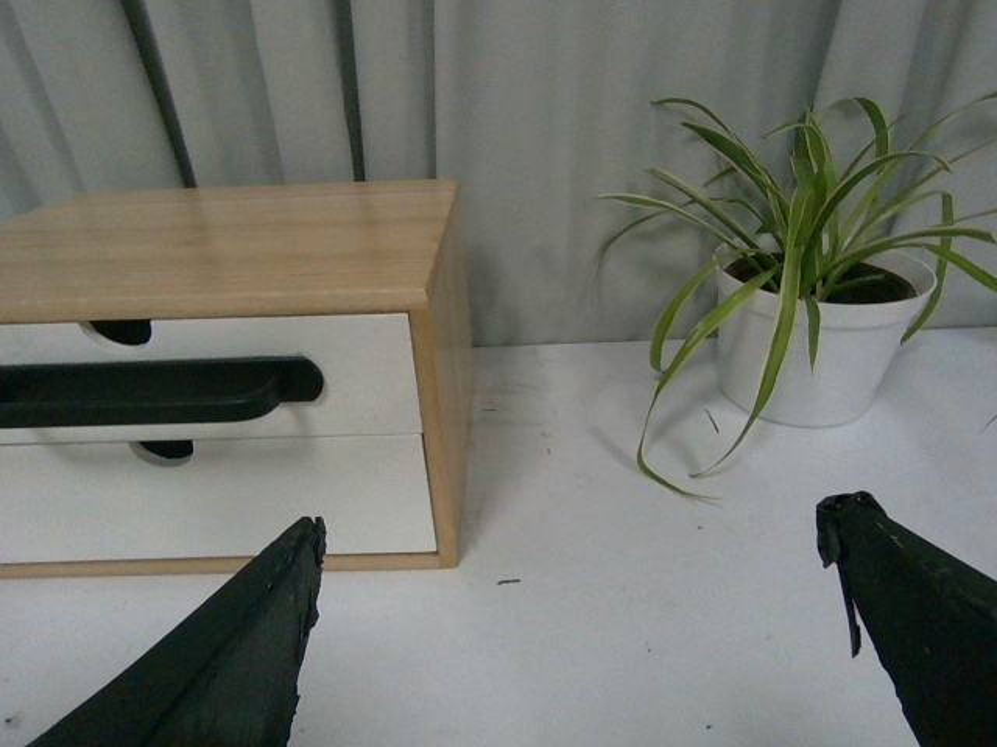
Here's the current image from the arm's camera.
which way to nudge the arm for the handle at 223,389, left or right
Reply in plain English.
Left, I think.
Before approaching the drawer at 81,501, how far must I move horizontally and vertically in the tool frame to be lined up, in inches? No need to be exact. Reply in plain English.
Move the gripper 11 inches left and 8 inches down.
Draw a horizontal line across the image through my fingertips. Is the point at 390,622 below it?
Yes.
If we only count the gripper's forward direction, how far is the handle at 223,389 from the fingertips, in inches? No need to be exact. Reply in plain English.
8 inches or so.
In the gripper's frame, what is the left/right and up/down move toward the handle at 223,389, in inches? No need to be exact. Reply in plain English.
In gripper coordinates, pointing the fingers straight at the handle at 223,389 calls for a shift of 6 inches left and 4 inches down.
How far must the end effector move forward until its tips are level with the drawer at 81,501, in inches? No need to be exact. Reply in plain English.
The drawer at 81,501: 9 inches.
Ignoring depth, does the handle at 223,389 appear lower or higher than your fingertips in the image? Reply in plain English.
In the image, the handle at 223,389 appears higher than the fingertips.
